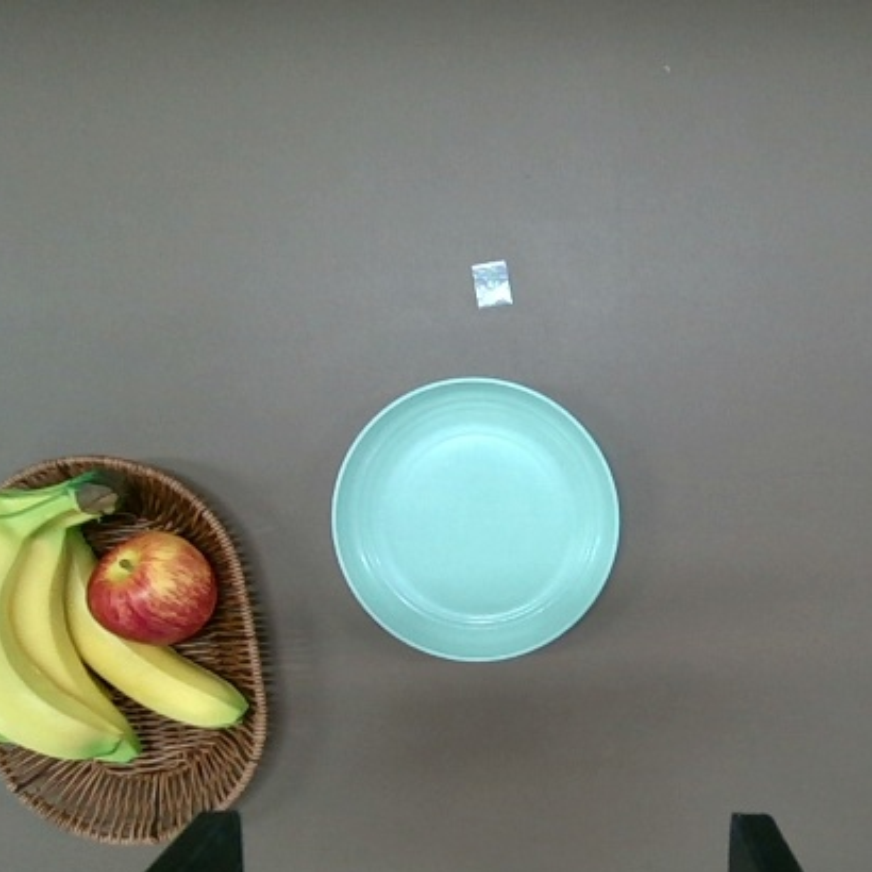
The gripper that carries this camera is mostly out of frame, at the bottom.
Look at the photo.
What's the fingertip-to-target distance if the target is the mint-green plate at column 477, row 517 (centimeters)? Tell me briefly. 43.2 cm from the fingertips.
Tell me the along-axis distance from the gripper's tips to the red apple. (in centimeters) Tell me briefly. About 36.4 cm along the axis.
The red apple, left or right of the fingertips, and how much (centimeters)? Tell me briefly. My estimate is 24.0 cm left.
